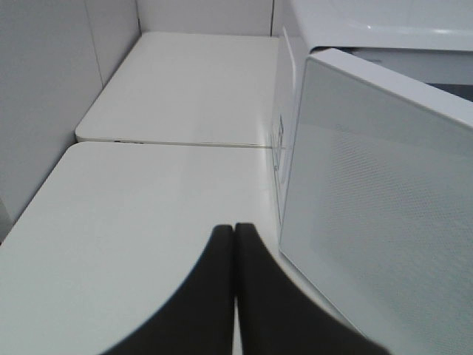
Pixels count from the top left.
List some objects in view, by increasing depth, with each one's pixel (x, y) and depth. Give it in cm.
- white cabinet: [114, 231], 46.5 cm
- white cabinet: [185, 89], 79.4 cm

